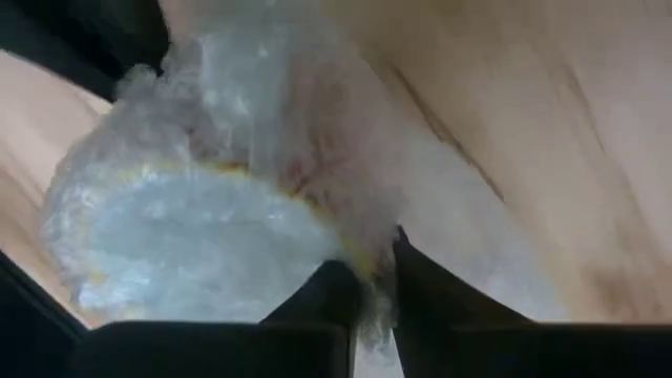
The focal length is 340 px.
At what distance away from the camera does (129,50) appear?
98 millimetres

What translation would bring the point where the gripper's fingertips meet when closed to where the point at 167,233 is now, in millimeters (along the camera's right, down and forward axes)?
(-65, -5, 0)

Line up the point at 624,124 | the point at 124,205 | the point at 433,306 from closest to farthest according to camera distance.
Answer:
the point at 433,306
the point at 124,205
the point at 624,124

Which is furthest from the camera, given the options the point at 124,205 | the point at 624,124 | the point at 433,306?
the point at 624,124

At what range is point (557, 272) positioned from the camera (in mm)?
202

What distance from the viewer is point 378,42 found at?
0.562ft

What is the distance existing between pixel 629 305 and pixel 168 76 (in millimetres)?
270

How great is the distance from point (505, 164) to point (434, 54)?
7.0 cm

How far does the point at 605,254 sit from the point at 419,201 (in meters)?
0.111

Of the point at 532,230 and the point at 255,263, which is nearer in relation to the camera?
the point at 255,263

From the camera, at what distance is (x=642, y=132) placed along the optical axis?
0.557 ft

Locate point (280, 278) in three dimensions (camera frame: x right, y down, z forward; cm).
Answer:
(-1.8, 2.9, 11.1)

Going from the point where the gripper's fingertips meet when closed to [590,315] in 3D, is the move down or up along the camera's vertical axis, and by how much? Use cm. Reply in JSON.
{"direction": "down", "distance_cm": 5.9}

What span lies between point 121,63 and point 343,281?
90 millimetres

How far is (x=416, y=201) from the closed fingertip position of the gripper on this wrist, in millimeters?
96

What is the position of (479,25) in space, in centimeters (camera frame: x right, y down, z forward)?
(6.9, -8.0, 16.4)

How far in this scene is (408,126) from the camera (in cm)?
18.3

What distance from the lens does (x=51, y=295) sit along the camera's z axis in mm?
262

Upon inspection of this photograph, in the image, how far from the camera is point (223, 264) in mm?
112

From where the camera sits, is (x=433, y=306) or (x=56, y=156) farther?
(x=56, y=156)

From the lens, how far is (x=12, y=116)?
216 millimetres

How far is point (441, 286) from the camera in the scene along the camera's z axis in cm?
7.1

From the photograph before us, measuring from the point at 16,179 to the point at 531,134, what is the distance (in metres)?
0.328

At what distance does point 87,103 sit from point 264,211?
0.174 meters

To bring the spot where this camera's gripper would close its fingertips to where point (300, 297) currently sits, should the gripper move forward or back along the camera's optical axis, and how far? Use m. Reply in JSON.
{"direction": "back", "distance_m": 0.044}

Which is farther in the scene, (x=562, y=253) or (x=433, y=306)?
(x=562, y=253)

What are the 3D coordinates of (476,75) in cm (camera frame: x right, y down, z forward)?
(7.0, -5.8, 17.1)
